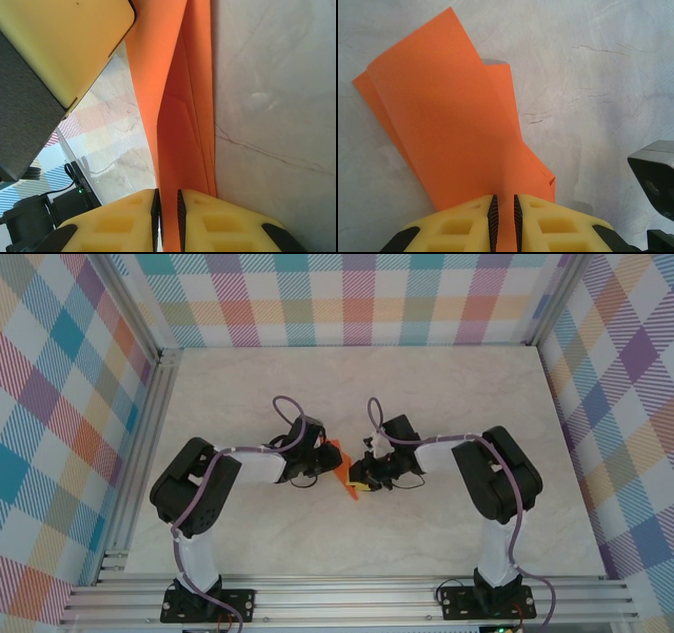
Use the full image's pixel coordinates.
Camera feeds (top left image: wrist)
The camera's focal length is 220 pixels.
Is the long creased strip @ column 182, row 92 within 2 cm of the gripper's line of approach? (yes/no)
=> No
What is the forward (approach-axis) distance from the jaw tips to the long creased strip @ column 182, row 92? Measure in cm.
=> 0.6 cm
